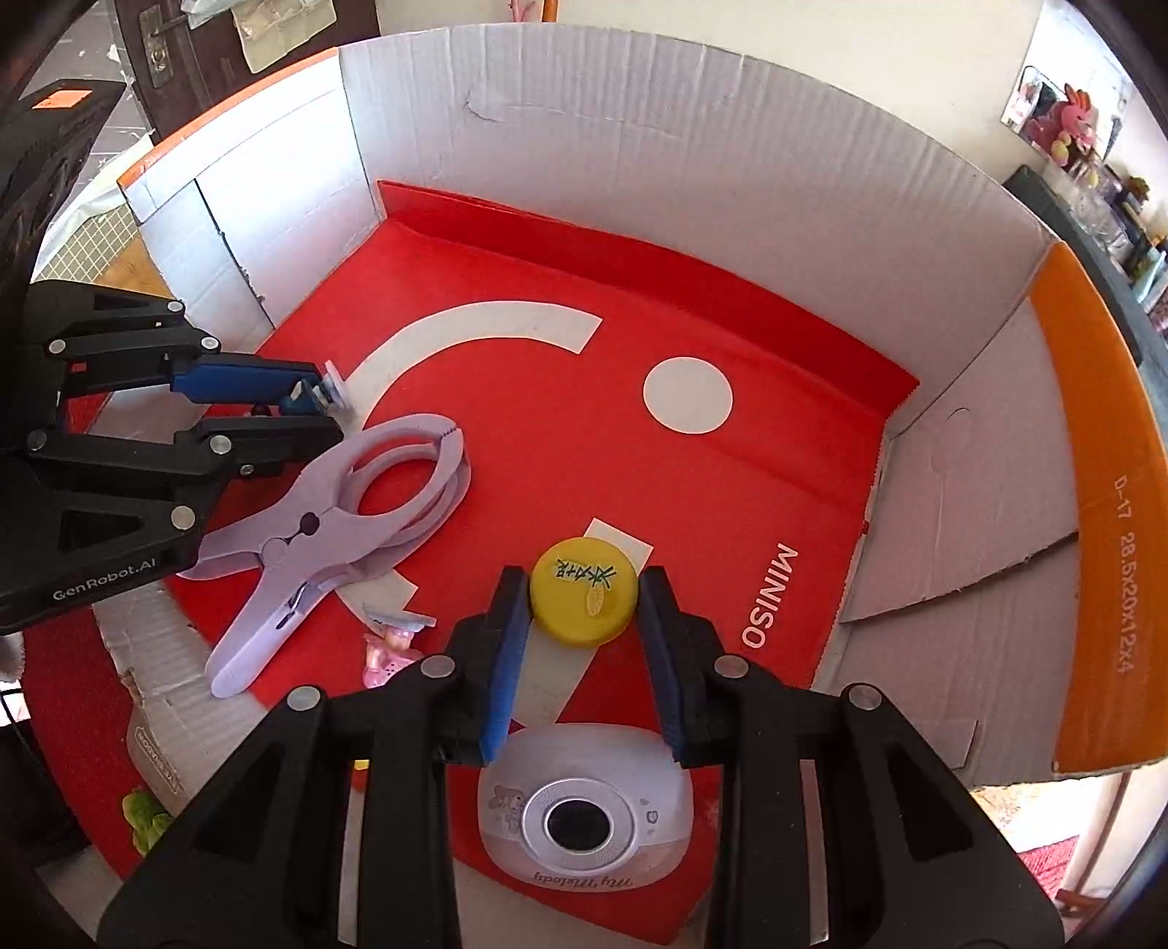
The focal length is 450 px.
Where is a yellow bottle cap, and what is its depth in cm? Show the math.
Location: (582, 590)
Edges: (584, 536), (584, 647)
Apparent size = 647 - 536 = 111 px
Physical size ≈ 2.9 cm
Distance = focal length · physical size / apparent size = 450 · 2.9 / 111 = 11.8 cm
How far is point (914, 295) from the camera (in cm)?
11.2
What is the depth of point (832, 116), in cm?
8.7
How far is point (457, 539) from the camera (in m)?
0.131
